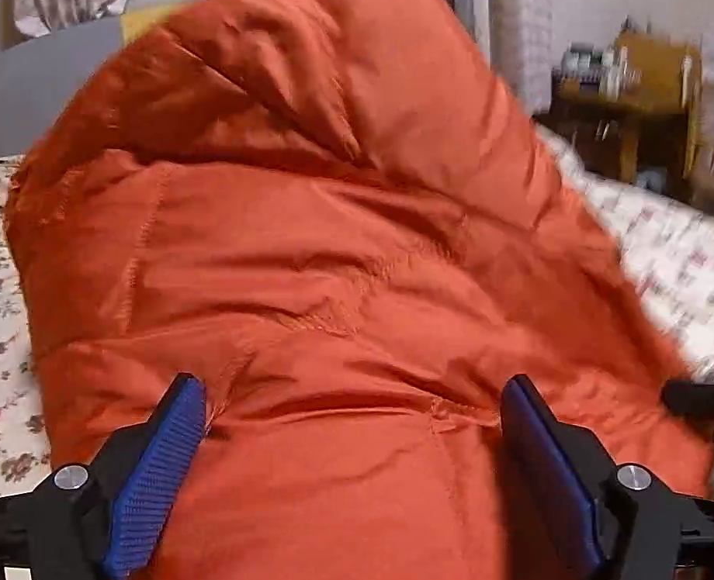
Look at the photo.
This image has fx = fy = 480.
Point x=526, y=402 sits 4 inches from the camera.
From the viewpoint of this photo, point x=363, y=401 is 5 inches away.
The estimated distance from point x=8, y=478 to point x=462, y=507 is 11 inches.
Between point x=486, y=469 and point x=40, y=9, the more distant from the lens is point x=40, y=9.
